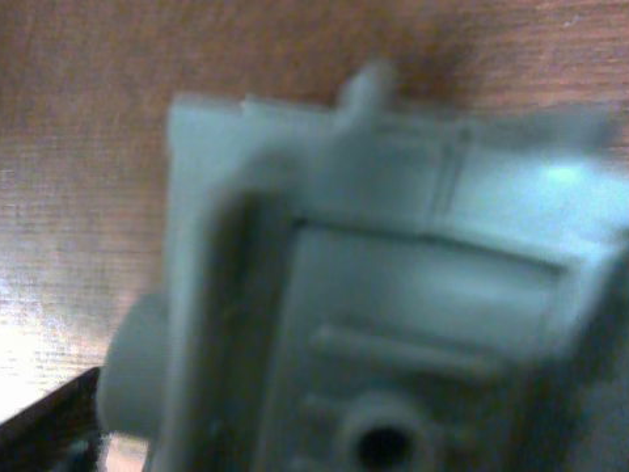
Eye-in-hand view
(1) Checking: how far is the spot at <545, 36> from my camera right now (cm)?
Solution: 8.6 cm
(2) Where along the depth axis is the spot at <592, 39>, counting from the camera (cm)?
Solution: 8.6 cm
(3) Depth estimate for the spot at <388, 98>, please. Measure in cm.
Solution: 9.0 cm
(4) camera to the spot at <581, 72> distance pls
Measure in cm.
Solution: 8.7 cm
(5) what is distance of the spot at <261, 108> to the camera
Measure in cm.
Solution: 9.2 cm
